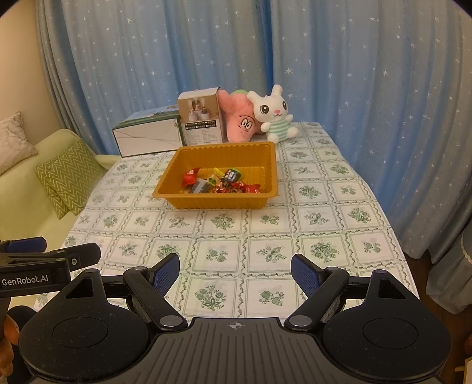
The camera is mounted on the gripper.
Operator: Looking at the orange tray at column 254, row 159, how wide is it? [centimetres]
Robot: 26.6cm or so.
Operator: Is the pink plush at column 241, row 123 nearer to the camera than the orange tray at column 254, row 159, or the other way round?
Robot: The orange tray is in front.
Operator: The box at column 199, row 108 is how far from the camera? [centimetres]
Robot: It's roughly 65.7cm from the lens.
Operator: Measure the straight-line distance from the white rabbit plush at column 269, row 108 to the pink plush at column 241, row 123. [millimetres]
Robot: Around 105mm.
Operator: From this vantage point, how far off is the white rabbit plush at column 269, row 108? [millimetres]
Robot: Looks like 625mm.
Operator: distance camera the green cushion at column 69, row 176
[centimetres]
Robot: Roughly 104.2cm.
